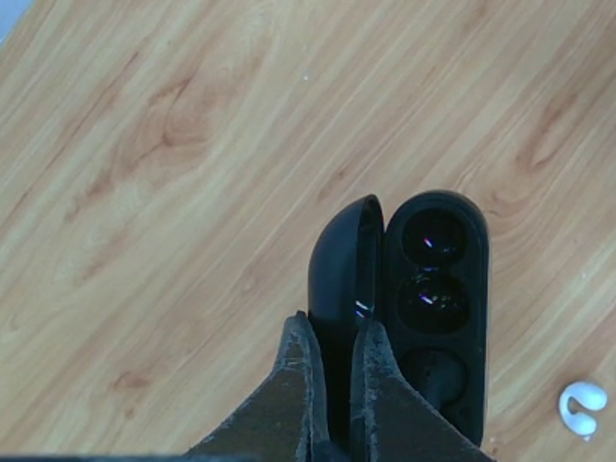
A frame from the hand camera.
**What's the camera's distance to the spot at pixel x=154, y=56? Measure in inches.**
17.7 inches

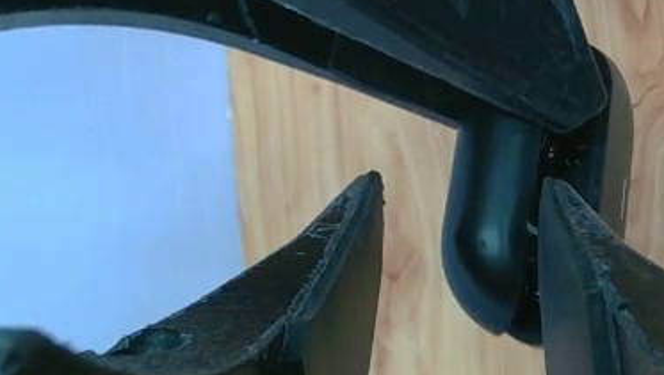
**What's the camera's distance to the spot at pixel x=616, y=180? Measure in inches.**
6.2 inches

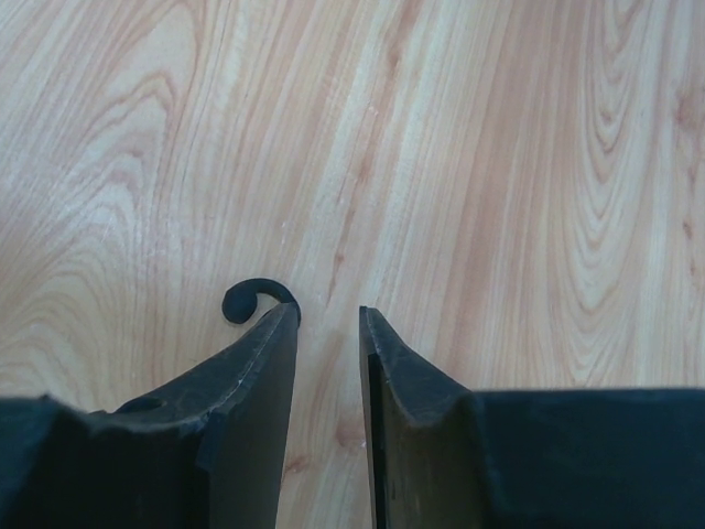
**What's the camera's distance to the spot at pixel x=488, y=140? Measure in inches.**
8.6 inches

